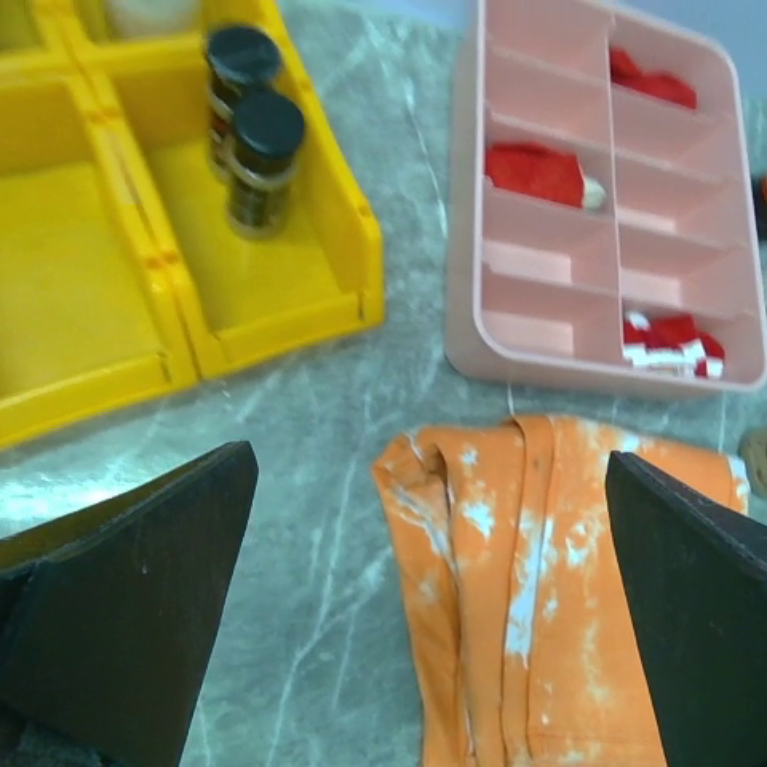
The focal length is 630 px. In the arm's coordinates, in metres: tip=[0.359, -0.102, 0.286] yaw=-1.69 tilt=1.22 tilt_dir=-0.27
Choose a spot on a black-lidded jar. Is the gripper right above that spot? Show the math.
Black-lidded jar: at (267, 136)
Going straight down, the gripper lands at: (288, 537)
Offset right in the image ≈ -0.043 m
Offset up in the image ≈ 0.200 m
Image right, in the arm's axes = (cos(yaw), sin(yaw)) = (cos(-1.69), sin(-1.69)) = (-0.119, -0.993)
Image up, in the arm's axes = (-sin(yaw), cos(yaw)) = (0.993, -0.119)
Move = offset right × image right + offset up × image up = -0.043 × (-0.119, -0.993) + 0.200 × (0.993, -0.119) = (0.204, 0.019) m
Goal = tip + move = (0.359, -0.102) + (0.204, 0.019) = (0.563, -0.083) m
Length of the move = √(0.204² + 0.019²) = 0.205 m
Lined up (within 0.02 m)? 0.205 ≥ 0.02, so no
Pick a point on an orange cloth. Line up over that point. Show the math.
Orange cloth: at (518, 619)
Going straight down, the gripper lands at: (288, 537)
Offset right in the image ≈ 0.140 m
Offset up in the image ≈ -0.047 m
Image right, in the arm's axes = (cos(yaw), sin(yaw)) = (cos(-1.69), sin(-1.69)) = (-0.119, -0.993)
Image up, in the arm's axes = (-sin(yaw), cos(yaw)) = (0.993, -0.119)
Move = offset right × image right + offset up × image up = 0.140 × (-0.119, -0.993) + (-0.047) × (0.993, -0.119) = (-0.063, -0.133) m
Goal = tip + move = (0.359, -0.102) + (-0.063, -0.133) = (0.296, -0.235) m
Length of the move = √((-0.063)² + (-0.133)²) = 0.147 m
Lined up to begin with (within 0.02 m)? 0.147 ≥ 0.02, so no
